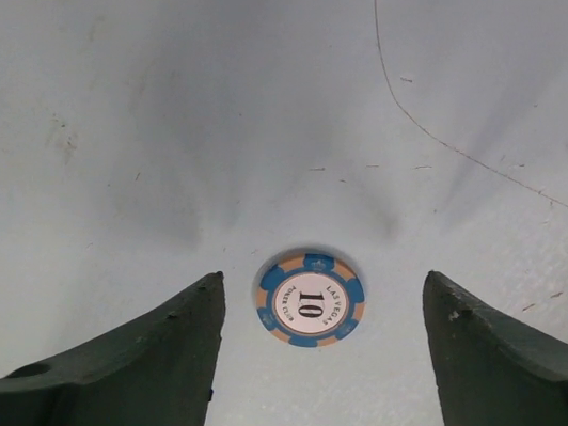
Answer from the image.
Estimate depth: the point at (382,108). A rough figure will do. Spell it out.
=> fourteen centimetres
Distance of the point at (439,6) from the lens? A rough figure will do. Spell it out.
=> thirteen centimetres
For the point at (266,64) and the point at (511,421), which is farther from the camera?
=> the point at (266,64)
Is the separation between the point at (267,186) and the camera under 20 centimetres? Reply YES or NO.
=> YES
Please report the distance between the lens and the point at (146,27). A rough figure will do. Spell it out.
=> fourteen centimetres
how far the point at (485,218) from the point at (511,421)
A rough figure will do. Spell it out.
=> nine centimetres
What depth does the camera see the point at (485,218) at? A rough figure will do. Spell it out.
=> fifteen centimetres
